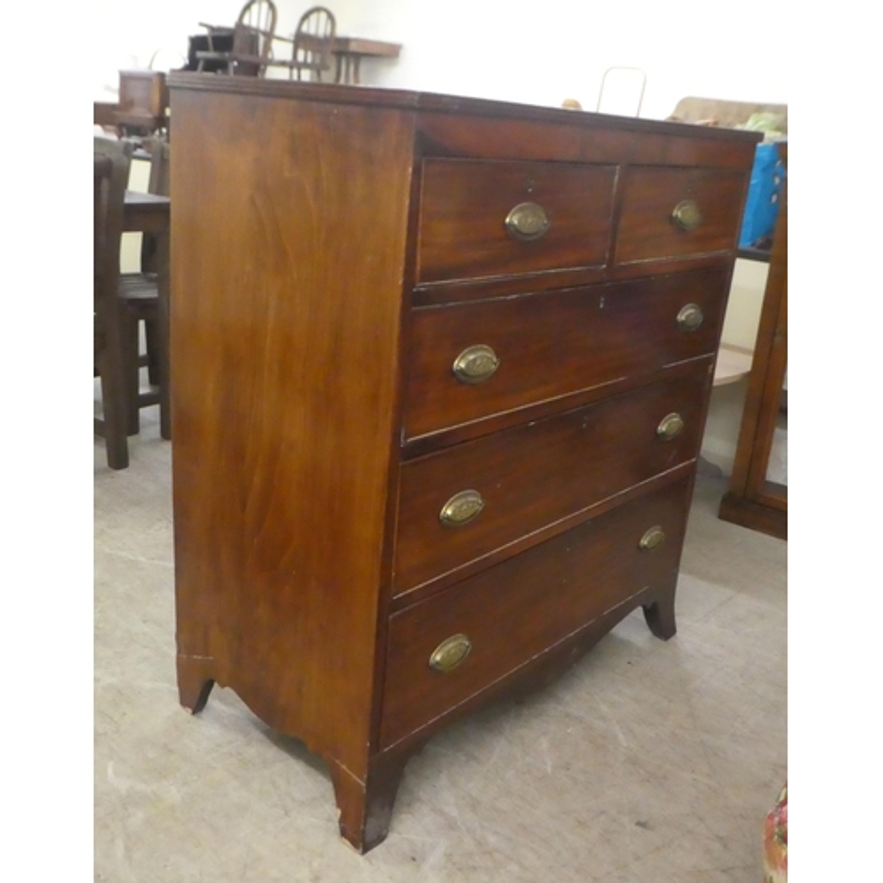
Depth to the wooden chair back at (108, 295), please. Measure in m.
3.317 metres

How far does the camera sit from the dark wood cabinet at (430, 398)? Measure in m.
2.173 metres

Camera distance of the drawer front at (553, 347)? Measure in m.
2.333 metres

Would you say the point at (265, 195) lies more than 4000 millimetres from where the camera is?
no

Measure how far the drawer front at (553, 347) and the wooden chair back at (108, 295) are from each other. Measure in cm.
141.3 centimetres

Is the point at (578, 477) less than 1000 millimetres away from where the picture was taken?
no

